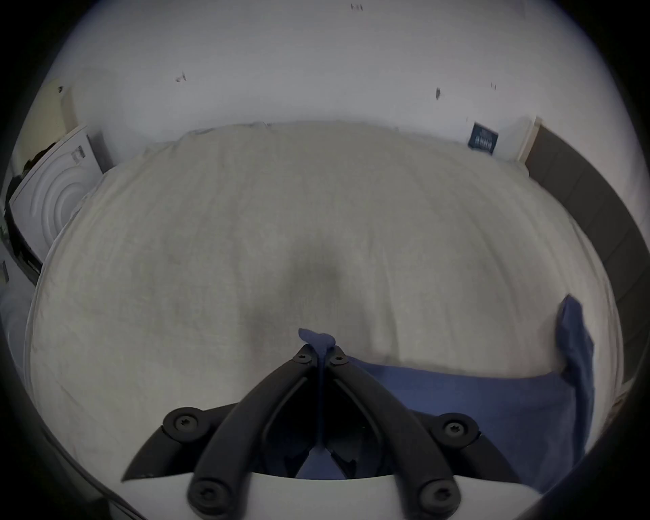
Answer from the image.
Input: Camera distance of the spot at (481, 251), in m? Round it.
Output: approximately 0.20 metres
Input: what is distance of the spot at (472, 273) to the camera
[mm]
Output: approximately 178 millimetres
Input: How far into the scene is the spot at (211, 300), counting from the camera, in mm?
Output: approximately 148 millimetres
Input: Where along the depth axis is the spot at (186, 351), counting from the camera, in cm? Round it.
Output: approximately 12 centimetres
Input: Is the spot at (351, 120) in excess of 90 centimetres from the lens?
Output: no
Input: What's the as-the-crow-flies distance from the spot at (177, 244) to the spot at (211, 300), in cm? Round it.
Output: approximately 10 centimetres
